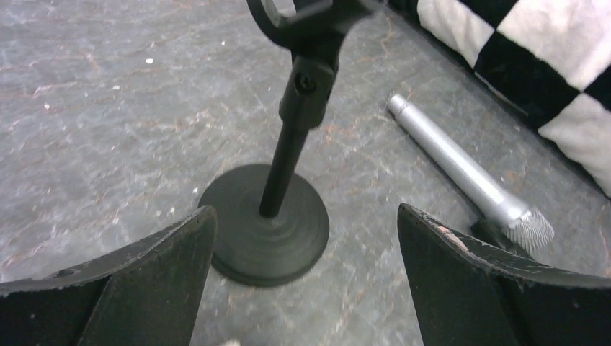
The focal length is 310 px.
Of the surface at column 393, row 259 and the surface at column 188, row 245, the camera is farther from the surface at column 393, row 259.
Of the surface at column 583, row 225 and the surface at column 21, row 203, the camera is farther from the surface at column 583, row 225.
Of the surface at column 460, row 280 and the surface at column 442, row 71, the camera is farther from the surface at column 442, row 71.
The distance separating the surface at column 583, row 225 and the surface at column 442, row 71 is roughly 304 millimetres.
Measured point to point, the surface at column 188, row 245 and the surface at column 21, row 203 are 198 millimetres apart.
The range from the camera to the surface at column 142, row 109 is 303 millimetres.
